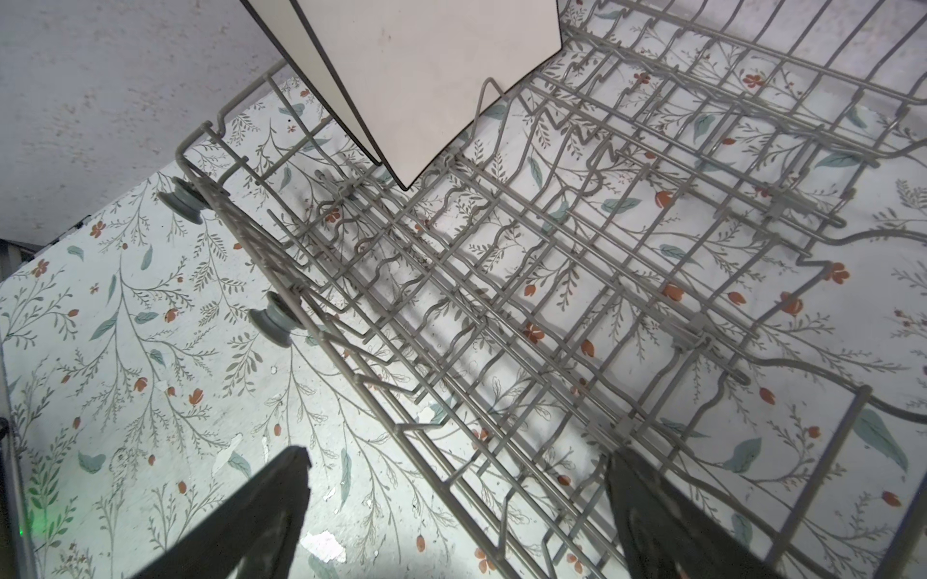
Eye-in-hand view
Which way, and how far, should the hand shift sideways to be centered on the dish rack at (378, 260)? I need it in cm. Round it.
7 cm to the left, roughly.
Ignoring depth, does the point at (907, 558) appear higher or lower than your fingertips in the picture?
In the picture, the point at (907, 558) appears lower than the fingertips.
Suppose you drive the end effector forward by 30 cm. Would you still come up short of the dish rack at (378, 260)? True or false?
false
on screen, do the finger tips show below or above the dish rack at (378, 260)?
The finger tips appear below the dish rack at (378, 260) in the photo.
